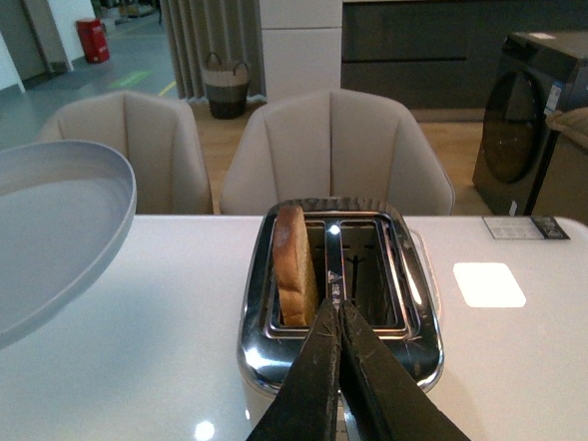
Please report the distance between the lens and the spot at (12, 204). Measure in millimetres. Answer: Around 316 mm.
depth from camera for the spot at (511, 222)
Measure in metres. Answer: Maybe 0.738 m.
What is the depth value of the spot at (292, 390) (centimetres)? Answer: Its depth is about 6.8 cm.
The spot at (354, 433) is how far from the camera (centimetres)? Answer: Roughly 8.1 cm from the viewpoint.
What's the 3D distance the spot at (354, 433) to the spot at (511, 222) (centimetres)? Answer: Straight line: 77.0 cm.
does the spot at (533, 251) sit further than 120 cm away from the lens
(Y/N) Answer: N
